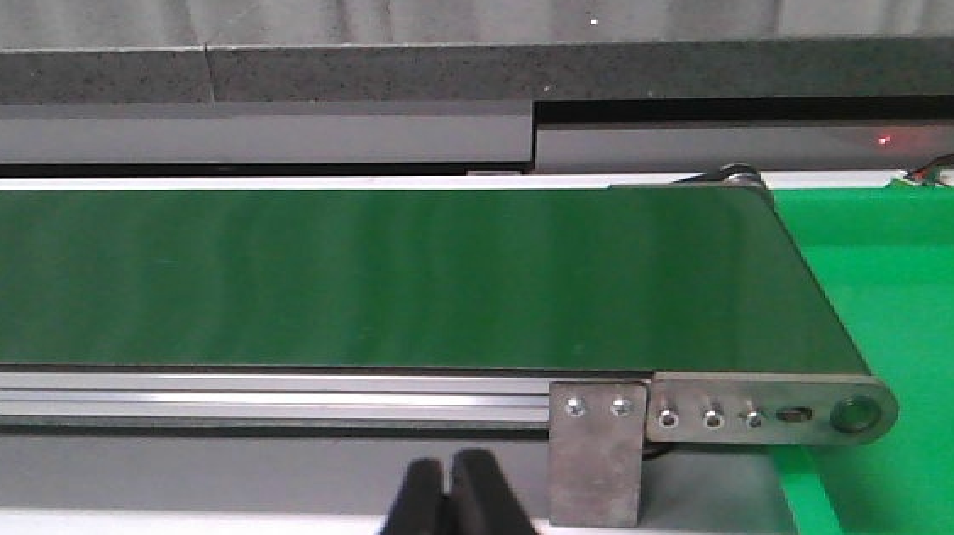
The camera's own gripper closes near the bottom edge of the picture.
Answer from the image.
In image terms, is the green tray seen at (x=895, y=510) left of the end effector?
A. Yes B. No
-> B. No
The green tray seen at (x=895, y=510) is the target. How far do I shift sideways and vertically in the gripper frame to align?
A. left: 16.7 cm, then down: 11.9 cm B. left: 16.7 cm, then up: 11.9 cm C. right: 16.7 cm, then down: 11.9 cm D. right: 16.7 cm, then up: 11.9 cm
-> C. right: 16.7 cm, then down: 11.9 cm
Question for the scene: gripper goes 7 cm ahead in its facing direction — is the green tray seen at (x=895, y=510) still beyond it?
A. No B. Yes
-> B. Yes
